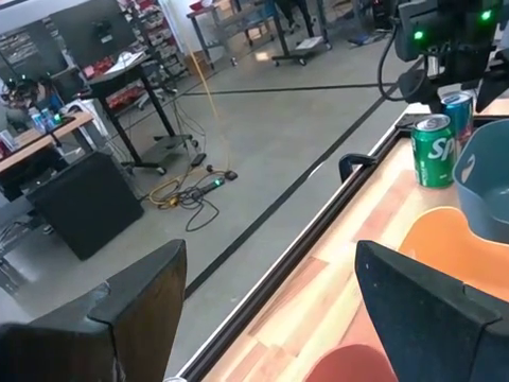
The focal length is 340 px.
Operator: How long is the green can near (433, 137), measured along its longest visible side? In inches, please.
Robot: Approximately 5.0 inches
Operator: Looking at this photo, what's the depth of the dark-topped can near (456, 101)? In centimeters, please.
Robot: Approximately 57.3 centimeters
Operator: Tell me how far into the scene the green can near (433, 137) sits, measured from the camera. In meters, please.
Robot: Approximately 0.554 meters
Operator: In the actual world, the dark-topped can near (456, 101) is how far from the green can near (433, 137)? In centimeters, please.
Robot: Approximately 8.3 centimeters
